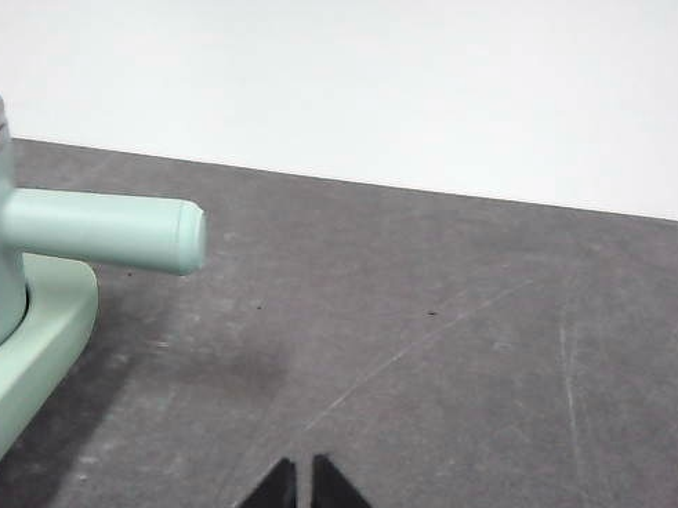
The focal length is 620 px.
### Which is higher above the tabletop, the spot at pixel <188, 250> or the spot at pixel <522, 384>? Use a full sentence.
Of the spot at pixel <188, 250> and the spot at pixel <522, 384>, the spot at pixel <188, 250> is higher.

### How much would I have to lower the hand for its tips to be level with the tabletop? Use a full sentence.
To bring its tips level with the tabletop, the hand must descend 130 millimetres.

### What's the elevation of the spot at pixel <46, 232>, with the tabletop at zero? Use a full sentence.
Relative to the tabletop, the height of the spot at pixel <46, 232> is 109 millimetres.

